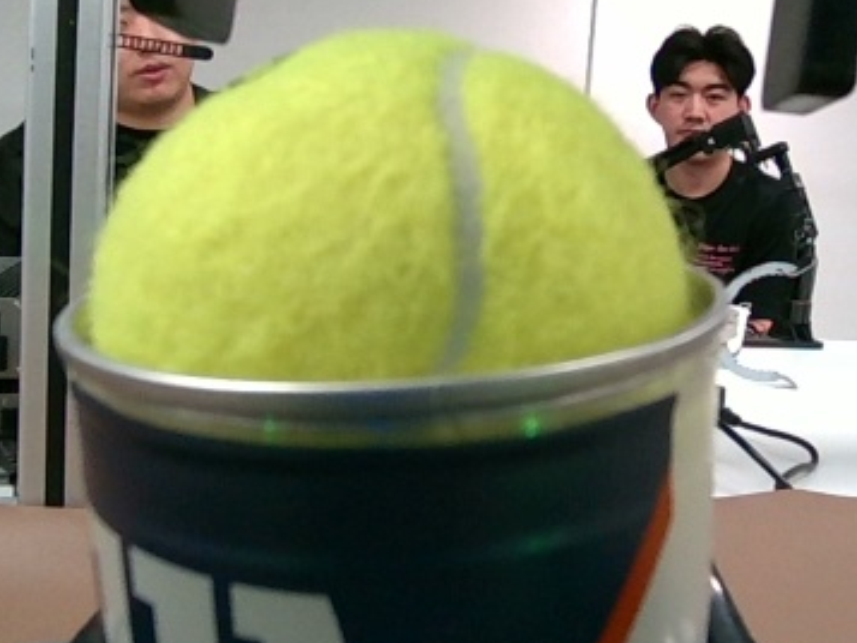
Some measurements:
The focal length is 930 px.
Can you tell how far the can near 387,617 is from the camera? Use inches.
3.2 in.
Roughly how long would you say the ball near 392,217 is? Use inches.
Roughly 2.2 in.
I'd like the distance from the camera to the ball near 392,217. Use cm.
The depth is 8.2 cm.
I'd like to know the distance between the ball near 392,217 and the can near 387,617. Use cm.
It's about 3.5 cm.
